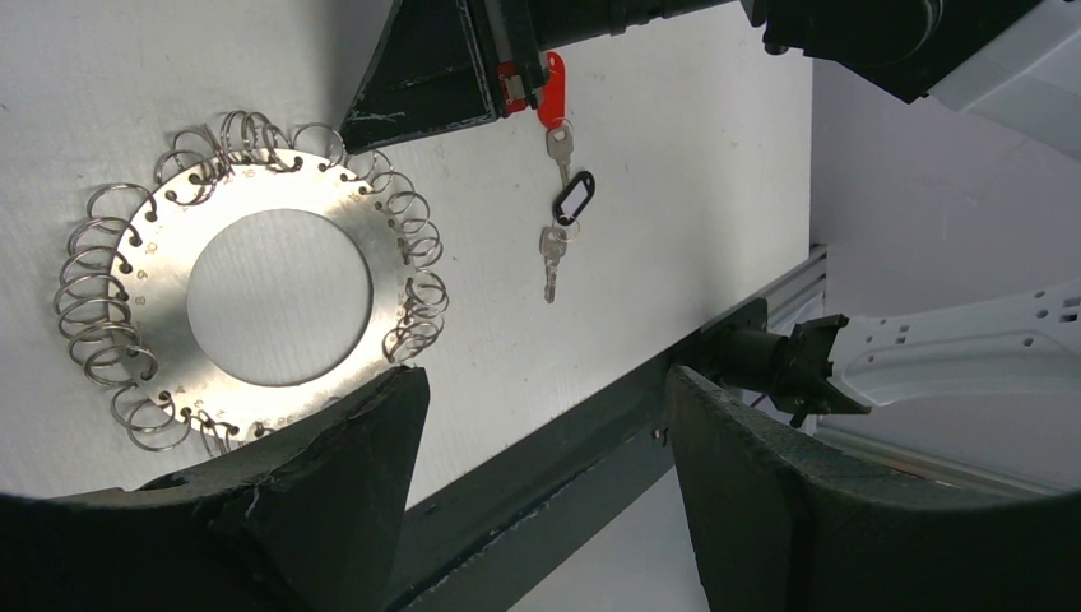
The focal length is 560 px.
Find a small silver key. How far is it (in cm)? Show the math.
Pixel: (553, 236)
Edge pixels: (553, 226), (553, 301)
Size in the image = 301 - 226 = 75 px
Actual size ≈ 5.0 cm
Distance from the camera = focal length · actual size / size in the image = 560 · 5.0 / 75 = 37.3 cm
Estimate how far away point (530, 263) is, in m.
0.36
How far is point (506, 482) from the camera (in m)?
0.37
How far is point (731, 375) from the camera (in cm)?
52.6
